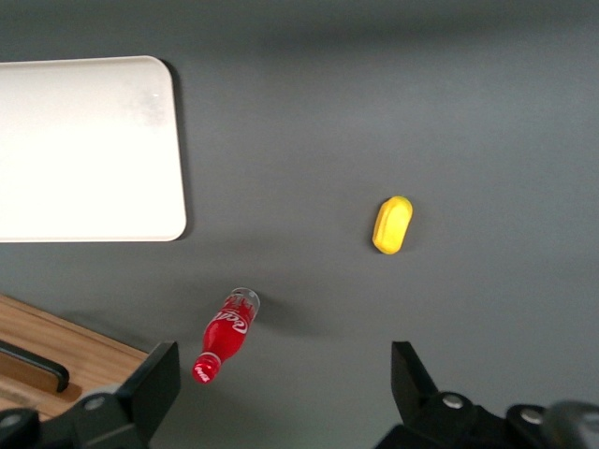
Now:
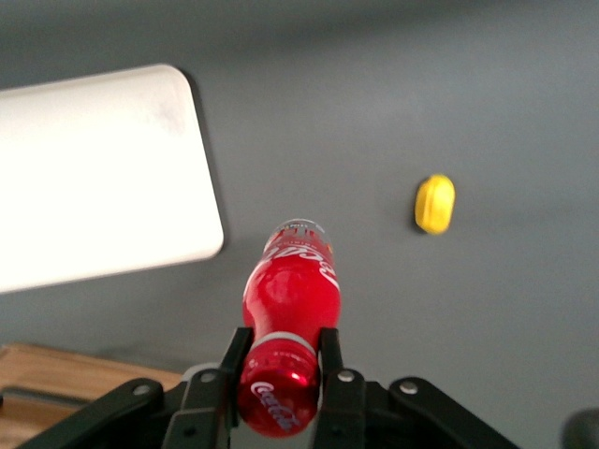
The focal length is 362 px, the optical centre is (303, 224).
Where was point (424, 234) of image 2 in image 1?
[381, 253]
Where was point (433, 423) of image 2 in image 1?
on the gripper
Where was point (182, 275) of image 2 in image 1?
[146, 254]
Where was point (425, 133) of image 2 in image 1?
[393, 153]
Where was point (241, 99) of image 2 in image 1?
[218, 97]
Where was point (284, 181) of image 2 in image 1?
[250, 181]
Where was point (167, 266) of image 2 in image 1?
[133, 243]
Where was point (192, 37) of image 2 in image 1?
[180, 34]
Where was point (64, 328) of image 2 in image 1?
[35, 285]
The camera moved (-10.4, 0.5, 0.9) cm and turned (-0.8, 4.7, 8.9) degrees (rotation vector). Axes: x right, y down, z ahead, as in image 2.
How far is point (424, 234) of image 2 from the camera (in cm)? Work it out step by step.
Match in image 1: (381, 253)
Lens distortion: small
Corrected for the turn = (381, 253) rotated by (0.8, -4.7, -8.9) degrees = (354, 238)
Shift in x = 354 - 424 = -70 px
Pixels from centre = 354 - 303 = 51 px
Depth = (focal length * move right - pixels from centre * move ahead) / shift = (362 * (-10.4) - 51 * 0.9) / (-70) = (-3764.8 - 45.9) / (-70) = -3810.7 / (-70) = 54.4 cm
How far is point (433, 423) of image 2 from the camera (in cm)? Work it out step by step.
Match in image 1: it moves with the camera, so can't triangulate
Estimated depth: about 8.7 cm
